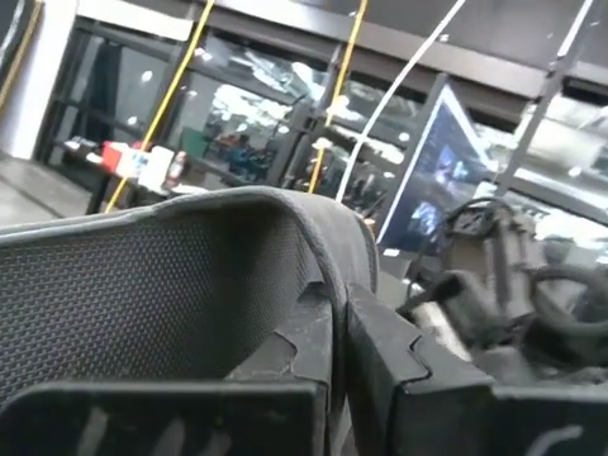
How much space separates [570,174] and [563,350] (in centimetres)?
357.3

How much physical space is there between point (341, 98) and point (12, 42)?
304.6cm

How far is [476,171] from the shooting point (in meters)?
1.206

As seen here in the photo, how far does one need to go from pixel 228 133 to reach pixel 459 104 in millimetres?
3396

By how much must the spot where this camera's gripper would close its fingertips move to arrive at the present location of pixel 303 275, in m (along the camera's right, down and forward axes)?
(-0.009, -0.005, 0.024)

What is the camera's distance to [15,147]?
161.91 inches

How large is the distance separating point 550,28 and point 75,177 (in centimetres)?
450.0

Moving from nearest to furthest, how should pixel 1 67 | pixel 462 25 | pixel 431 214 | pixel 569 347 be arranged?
pixel 569 347 < pixel 431 214 < pixel 462 25 < pixel 1 67

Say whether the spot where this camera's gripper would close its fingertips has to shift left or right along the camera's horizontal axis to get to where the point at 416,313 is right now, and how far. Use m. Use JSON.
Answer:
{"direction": "right", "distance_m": 0.052}

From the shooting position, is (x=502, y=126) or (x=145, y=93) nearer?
(x=502, y=126)

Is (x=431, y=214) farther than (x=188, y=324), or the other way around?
(x=431, y=214)

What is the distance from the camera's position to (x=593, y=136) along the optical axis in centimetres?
315.0

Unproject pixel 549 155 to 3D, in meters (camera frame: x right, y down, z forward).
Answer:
(1.935, -0.575, 3.255)

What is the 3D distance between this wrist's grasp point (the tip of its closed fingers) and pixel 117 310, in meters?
0.060

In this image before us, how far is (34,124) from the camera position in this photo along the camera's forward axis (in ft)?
13.782

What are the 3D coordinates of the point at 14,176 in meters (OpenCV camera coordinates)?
(-2.761, -0.489, 3.837)

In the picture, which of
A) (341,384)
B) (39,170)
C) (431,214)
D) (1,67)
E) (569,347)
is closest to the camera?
(341,384)

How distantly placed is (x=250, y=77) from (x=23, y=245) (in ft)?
13.823

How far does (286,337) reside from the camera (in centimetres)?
7.3

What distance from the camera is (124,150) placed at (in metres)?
2.380

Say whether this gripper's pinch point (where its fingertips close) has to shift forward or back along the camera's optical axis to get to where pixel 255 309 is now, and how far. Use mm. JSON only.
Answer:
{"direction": "forward", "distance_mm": 20}

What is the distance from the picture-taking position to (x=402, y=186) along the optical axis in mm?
844

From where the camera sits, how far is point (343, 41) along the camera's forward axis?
3.598 metres

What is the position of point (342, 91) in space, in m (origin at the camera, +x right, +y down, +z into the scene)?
(0.335, -1.187, 3.592)

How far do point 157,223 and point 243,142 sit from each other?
4.022 m

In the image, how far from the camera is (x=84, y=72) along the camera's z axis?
174.56 inches

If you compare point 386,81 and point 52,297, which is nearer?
point 52,297
